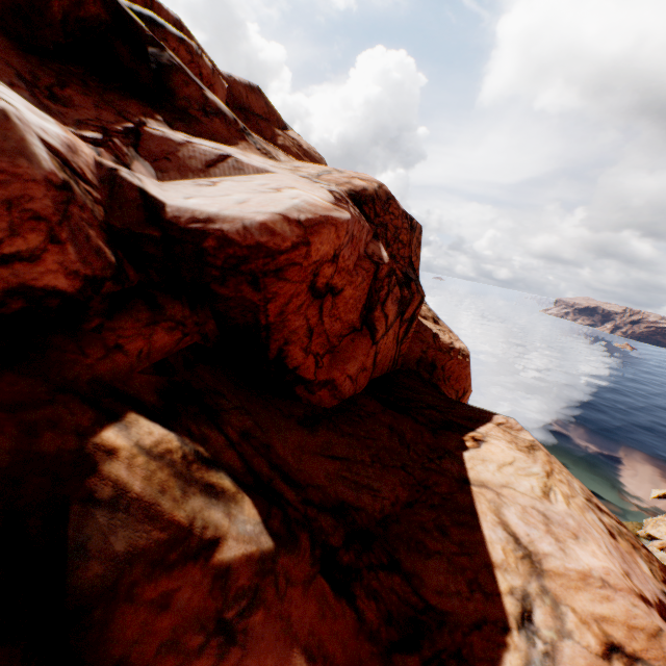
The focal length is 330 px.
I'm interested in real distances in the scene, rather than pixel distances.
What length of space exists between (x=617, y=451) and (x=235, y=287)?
60.5m

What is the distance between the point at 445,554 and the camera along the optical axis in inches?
273

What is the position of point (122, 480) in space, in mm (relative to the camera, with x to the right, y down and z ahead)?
(-2927, 2045, 4625)

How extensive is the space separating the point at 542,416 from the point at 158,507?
2452 inches

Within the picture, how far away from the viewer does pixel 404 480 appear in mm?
8312

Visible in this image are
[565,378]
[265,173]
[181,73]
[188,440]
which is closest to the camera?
[188,440]

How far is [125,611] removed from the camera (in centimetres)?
393

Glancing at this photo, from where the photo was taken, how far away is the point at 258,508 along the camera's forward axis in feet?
18.5

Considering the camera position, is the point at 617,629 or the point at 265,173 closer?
the point at 617,629

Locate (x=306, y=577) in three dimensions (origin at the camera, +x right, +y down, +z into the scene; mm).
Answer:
(-445, 4091, 5582)

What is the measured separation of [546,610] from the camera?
20.2ft

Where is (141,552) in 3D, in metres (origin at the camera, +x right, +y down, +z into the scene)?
(-2.42, 2.76, 4.20)

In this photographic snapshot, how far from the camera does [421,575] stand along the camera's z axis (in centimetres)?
654

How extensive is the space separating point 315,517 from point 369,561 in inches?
51.8

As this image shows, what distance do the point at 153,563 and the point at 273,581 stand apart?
1.93 m

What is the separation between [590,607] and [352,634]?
4.61m

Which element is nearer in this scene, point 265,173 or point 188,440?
point 188,440

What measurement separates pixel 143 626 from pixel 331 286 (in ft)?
25.1

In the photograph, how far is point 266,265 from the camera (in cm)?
738

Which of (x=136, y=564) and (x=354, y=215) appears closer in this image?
(x=136, y=564)

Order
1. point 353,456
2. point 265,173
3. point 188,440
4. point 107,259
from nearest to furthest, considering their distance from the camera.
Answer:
1. point 188,440
2. point 107,259
3. point 353,456
4. point 265,173

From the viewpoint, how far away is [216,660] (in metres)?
4.42

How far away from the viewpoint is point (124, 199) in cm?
757
